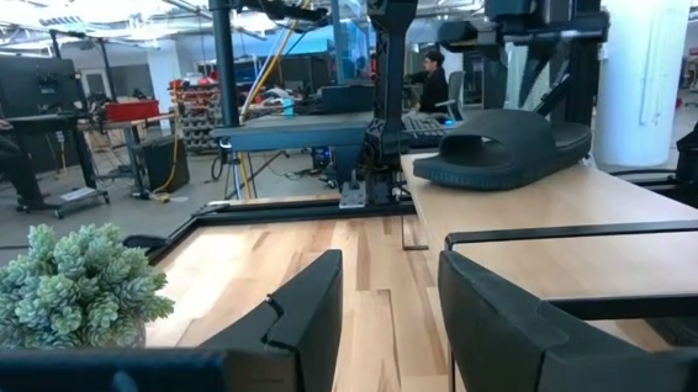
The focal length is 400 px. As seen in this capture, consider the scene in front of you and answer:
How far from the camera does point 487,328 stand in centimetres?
7.4

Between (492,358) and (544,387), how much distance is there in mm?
16

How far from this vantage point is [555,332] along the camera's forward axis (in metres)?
0.062

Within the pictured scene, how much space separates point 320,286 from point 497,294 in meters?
0.035

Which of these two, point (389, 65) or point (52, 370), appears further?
point (389, 65)

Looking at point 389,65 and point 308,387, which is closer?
point 308,387

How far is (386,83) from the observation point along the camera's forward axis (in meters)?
0.647

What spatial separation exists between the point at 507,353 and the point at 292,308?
0.124ft

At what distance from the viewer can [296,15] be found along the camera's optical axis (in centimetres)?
131.7

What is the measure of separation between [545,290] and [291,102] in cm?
135.7

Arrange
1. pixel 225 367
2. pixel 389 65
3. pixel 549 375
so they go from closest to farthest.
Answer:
pixel 225 367, pixel 549 375, pixel 389 65

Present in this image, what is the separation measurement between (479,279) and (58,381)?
0.238 ft

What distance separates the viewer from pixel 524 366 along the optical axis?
0.062 m

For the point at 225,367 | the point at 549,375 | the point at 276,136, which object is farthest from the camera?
the point at 276,136

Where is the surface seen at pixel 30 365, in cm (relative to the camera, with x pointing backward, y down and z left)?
(-3.5, 1.5, 2.8)

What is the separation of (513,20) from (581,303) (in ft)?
1.291

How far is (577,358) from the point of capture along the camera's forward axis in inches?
2.08

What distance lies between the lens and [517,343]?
0.210 feet

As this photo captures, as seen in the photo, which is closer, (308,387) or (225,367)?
(225,367)

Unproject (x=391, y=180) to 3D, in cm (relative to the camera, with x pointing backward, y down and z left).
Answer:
(-73.7, -2.8, -7.9)

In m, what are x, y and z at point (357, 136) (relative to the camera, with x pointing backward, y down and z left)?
(-1.075, -0.160, -0.022)

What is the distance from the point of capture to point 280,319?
67 mm

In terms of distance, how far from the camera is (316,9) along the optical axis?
52.98 inches
